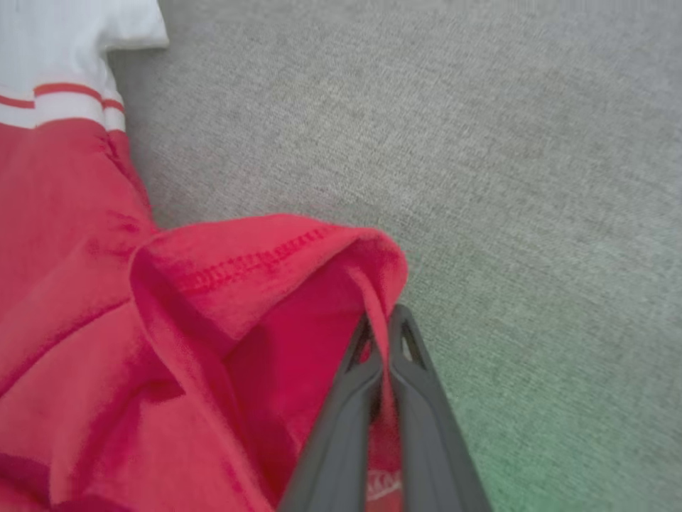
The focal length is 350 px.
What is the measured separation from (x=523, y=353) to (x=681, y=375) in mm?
50

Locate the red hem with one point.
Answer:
(264,264)

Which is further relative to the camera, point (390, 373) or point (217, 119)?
point (217, 119)

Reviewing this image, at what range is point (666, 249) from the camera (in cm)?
10.8

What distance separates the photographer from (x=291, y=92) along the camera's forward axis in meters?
0.150

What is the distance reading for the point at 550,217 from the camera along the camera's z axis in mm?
118

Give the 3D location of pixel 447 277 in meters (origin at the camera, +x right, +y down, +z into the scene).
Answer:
(0.038, 0.008, 0.121)

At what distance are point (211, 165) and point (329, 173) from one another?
0.050 metres

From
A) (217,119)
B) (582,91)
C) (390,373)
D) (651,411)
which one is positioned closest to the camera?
(390,373)

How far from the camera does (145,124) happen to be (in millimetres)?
163

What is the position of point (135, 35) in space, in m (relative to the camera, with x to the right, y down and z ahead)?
(-0.085, -0.091, 0.152)

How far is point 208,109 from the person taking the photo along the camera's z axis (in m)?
0.157

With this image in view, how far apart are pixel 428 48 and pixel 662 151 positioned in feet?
0.325

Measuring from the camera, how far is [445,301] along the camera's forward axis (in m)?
0.119

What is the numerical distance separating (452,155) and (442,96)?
2.6 cm

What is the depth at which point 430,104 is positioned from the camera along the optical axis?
0.137 meters

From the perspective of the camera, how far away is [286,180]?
141 mm
